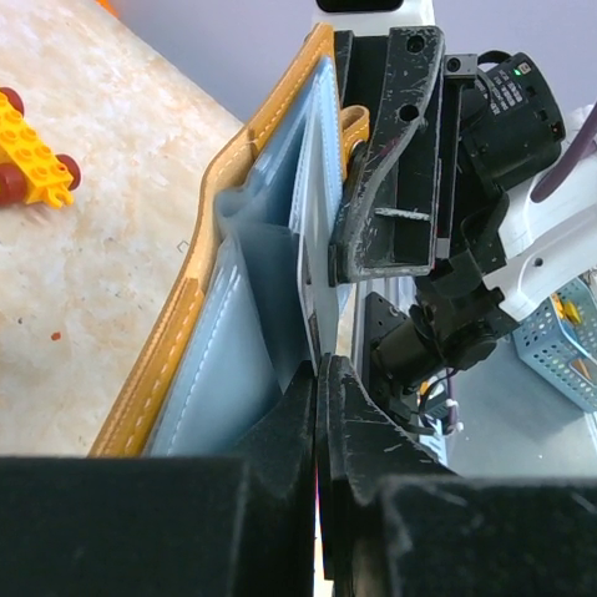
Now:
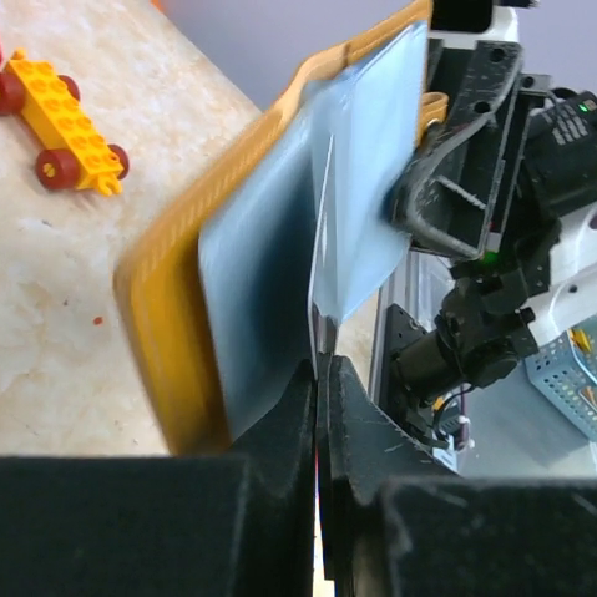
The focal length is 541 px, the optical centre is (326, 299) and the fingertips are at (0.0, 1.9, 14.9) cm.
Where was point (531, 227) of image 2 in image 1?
[477, 204]
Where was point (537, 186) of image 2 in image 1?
[476, 161]
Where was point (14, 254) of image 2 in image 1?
out of view
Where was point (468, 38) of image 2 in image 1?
[379, 20]
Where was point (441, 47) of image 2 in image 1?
[351, 40]
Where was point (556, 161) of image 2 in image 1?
[493, 133]
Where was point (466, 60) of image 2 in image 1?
[382, 53]
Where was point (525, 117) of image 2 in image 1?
[456, 103]
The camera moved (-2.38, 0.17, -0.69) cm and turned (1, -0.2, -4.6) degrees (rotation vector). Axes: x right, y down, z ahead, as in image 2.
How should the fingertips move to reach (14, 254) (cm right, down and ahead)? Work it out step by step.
Same point in image 1: out of view, so can't triangulate
Depth by eye ≈ 32.1 cm
Right of the camera ≈ -18.8 cm
Down from the camera ≈ -2.7 cm
From the fingertips = (right, down, depth) − fingertips = (-18.8, -2.7, 32.1) − (0.0, 1.9, 14.9) = (-18.8, -4.6, 17.2) cm
Between the fingers? no
